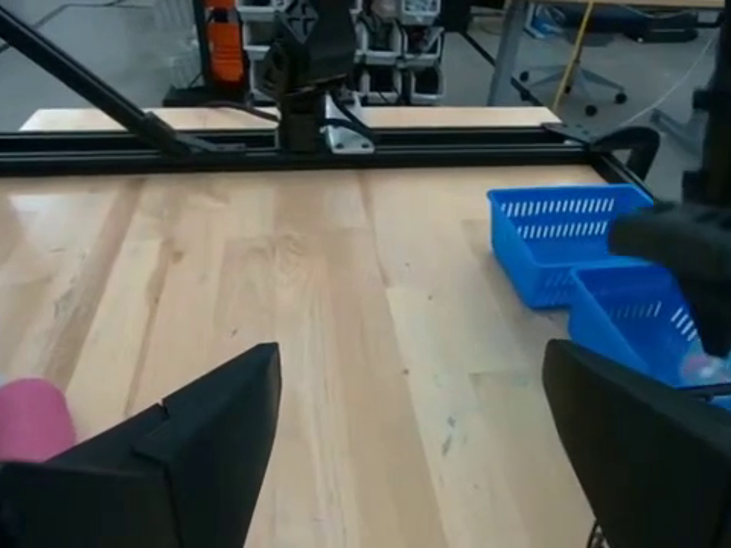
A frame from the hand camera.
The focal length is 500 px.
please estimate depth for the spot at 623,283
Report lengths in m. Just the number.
0.382

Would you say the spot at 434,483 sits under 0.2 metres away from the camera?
no

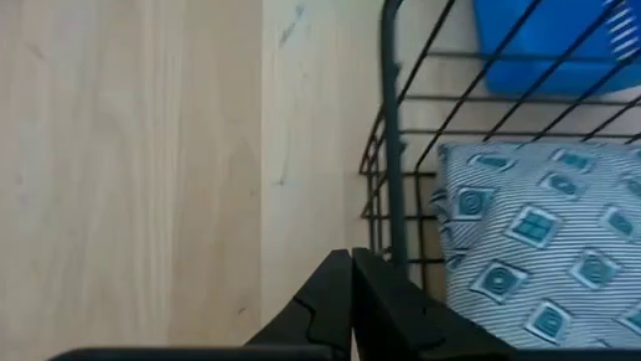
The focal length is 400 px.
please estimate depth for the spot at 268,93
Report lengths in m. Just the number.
0.244

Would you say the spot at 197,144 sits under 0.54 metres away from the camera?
yes

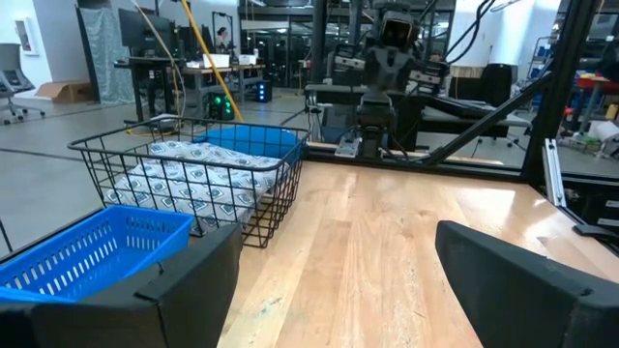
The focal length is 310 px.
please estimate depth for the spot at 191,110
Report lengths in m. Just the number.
4.341

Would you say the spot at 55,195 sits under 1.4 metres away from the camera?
no

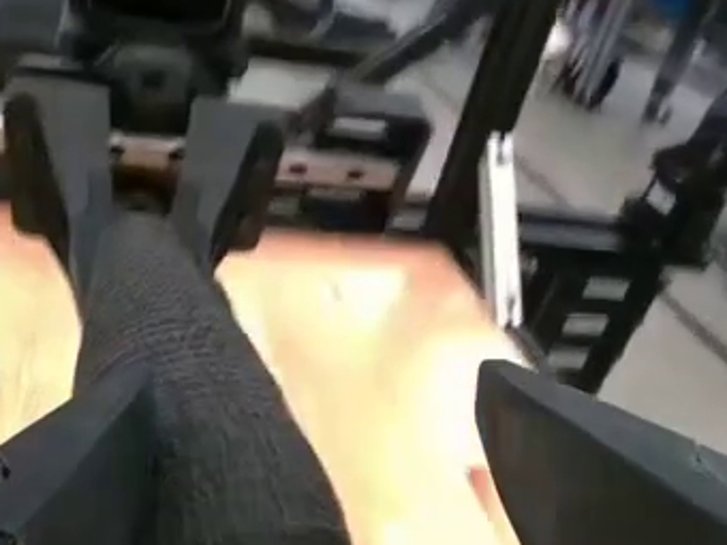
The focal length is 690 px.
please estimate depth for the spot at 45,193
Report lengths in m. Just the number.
0.178

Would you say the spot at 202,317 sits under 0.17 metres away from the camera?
yes

